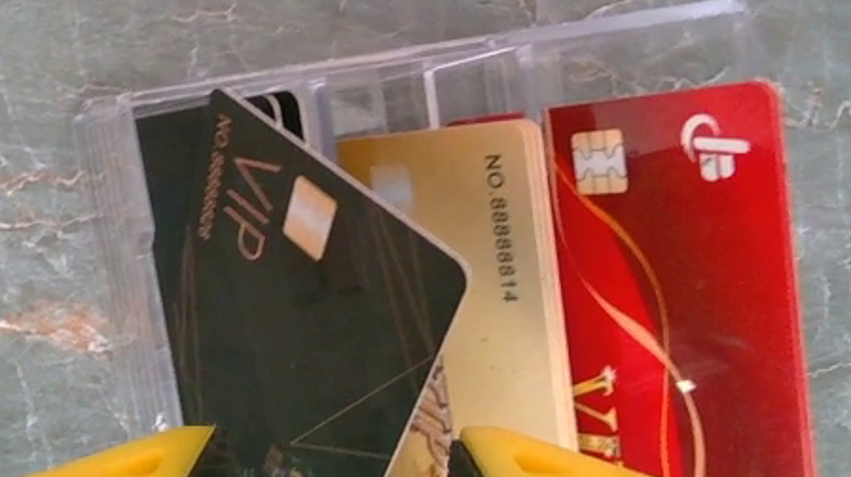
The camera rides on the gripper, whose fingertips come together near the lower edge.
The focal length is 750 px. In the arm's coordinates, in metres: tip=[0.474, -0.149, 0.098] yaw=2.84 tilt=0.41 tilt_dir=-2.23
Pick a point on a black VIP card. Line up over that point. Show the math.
Black VIP card: at (300, 375)
Spot straight below the gripper: (314, 391)
Offset right in the image ≈ -0.003 m
Offset up in the image ≈ 0.001 m
Image right, in the arm's axes = (cos(yaw), sin(yaw)) = (cos(2.84), sin(2.84)) = (-0.955, 0.297)
Image up, in the arm's axes = (-sin(yaw), cos(yaw)) = (-0.297, -0.955)
Move = offset right · image right + offset up · image up = -0.003 · (-0.955, 0.297) + 0.001 · (-0.297, -0.955) = (0.003, -0.002) m
Goal = tip + move = (0.474, -0.149) + (0.003, -0.002) = (0.477, -0.151) m
Length of the move = √(0.003² + (-0.002)²) = 0.004 m
Lined up already (within 0.02 m)? 0.004 < 0.02, so yes
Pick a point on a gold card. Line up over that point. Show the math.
Gold card: at (497, 277)
Spot straight below the gripper: (314, 391)
Offset right in the image ≈ 0.030 m
Offset up in the image ≈ 0.017 m
Image right, in the arm's axes = (cos(yaw), sin(yaw)) = (cos(2.84), sin(2.84)) = (-0.955, 0.297)
Image up, in the arm's axes = (-sin(yaw), cos(yaw)) = (-0.297, -0.955)
Move = offset right · image right + offset up · image up = 0.030 · (-0.955, 0.297) + 0.017 · (-0.297, -0.955) = (-0.034, -0.007) m
Goal = tip + move = (0.474, -0.149) + (-0.034, -0.007) = (0.440, -0.156) m
Length of the move = √((-0.034)² + (-0.007)²) = 0.035 m
Lined up already (within 0.02 m)? 0.035 ≥ 0.02, so no
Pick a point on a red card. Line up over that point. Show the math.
Red card: at (681, 296)
Spot straight below the gripper: (314, 391)
Offset right in the image ≈ 0.061 m
Offset up in the image ≈ 0.014 m
Image right, in the arm's axes = (cos(yaw), sin(yaw)) = (cos(2.84), sin(2.84)) = (-0.955, 0.297)
Image up, in the arm's axes = (-sin(yaw), cos(yaw)) = (-0.297, -0.955)
Move = offset right · image right + offset up · image up = 0.061 · (-0.955, 0.297) + 0.014 · (-0.297, -0.955) = (-0.062, 0.005) m
Goal = tip + move = (0.474, -0.149) + (-0.062, 0.005) = (0.412, -0.144) m
Length of the move = √((-0.062)² + 0.005²) = 0.062 m
Lined up already (within 0.02 m)? 0.062 ≥ 0.02, so no
